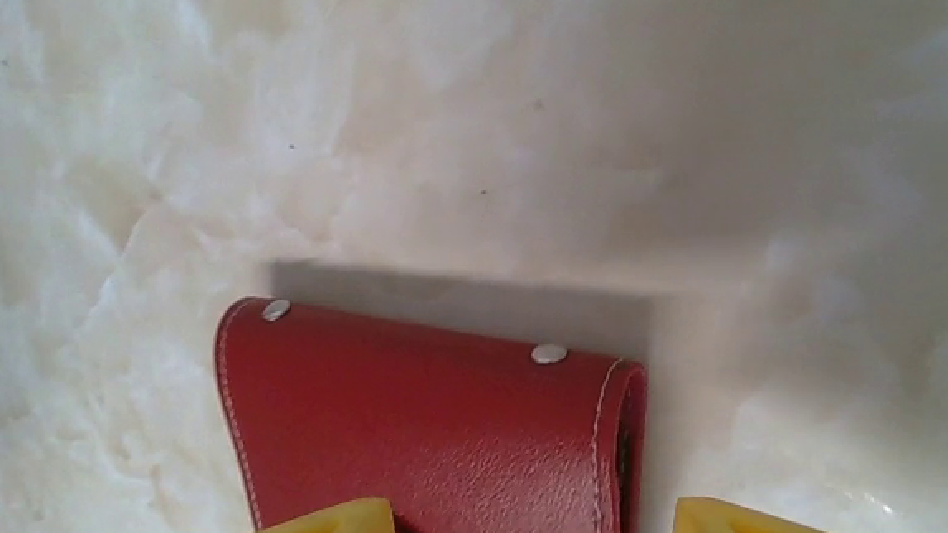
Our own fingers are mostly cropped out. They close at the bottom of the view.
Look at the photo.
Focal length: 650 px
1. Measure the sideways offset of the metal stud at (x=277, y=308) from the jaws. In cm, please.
left 6.0
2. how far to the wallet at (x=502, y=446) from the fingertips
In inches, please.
1.1
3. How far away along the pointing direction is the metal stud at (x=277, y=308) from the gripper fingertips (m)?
0.068
